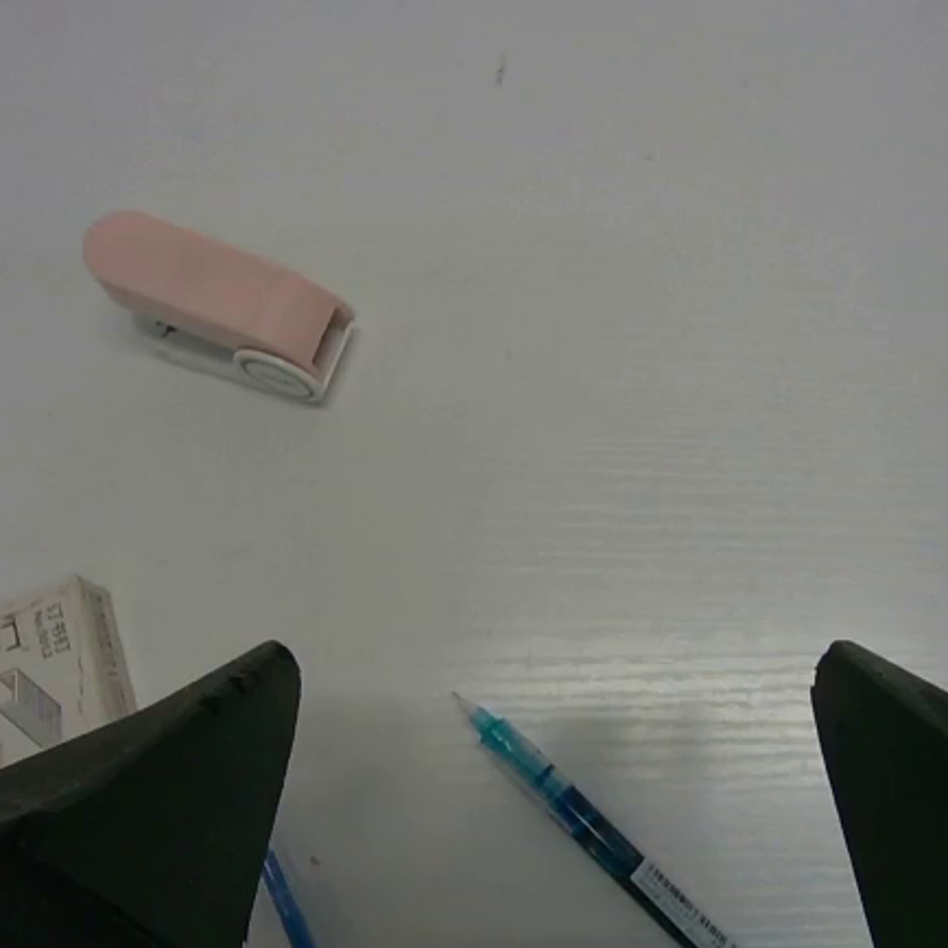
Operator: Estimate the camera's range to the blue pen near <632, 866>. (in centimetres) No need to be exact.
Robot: 21
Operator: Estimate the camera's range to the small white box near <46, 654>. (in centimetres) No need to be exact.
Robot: 22
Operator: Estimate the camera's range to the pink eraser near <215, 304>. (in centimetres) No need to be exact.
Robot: 22
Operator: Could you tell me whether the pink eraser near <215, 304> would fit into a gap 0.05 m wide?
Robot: yep
